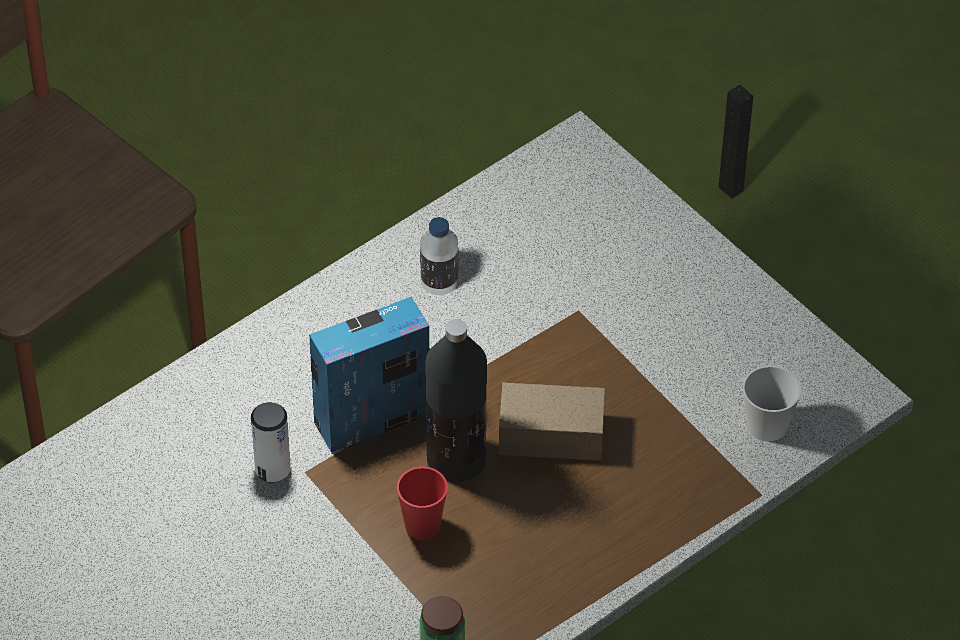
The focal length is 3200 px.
[request] Check: the box at pixel (369, 373) nearer than 7 metres to camera? (yes/no)
[reply] yes
[request] I'd like the distance from the camera to the cup at pixel (422, 501).
[reply] approx. 4.68 metres
[request] which one closer to camera, pixel (441, 470) or pixel (716, 639)?
[reply] pixel (441, 470)
[request] Distance of pixel (43, 477) from the lens?
[reply] approx. 4.74 metres
